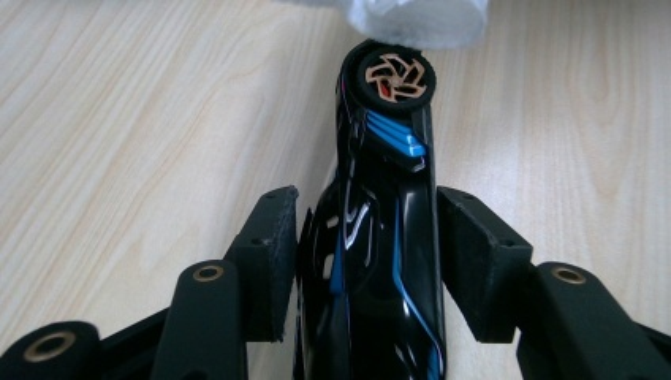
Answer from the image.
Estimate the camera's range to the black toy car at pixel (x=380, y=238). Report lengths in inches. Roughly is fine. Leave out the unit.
3
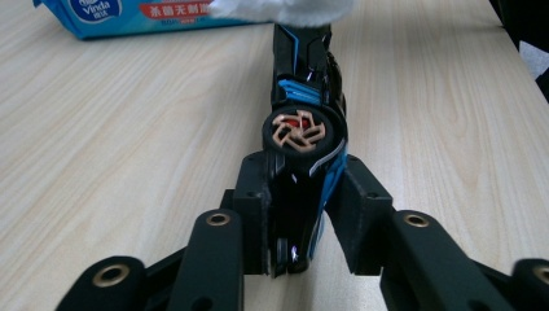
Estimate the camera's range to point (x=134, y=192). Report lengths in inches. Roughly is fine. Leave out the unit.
6
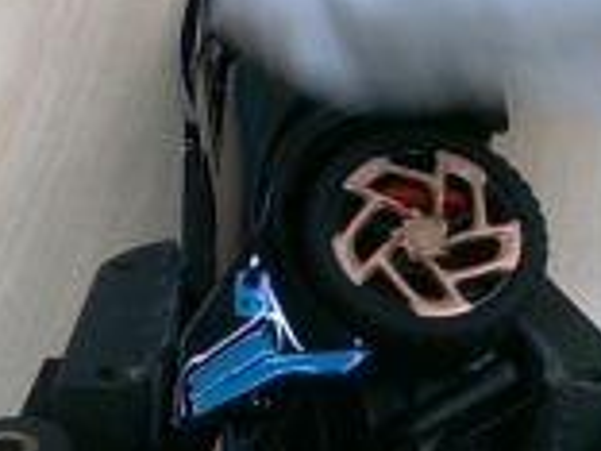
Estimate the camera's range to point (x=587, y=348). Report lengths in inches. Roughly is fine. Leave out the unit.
3
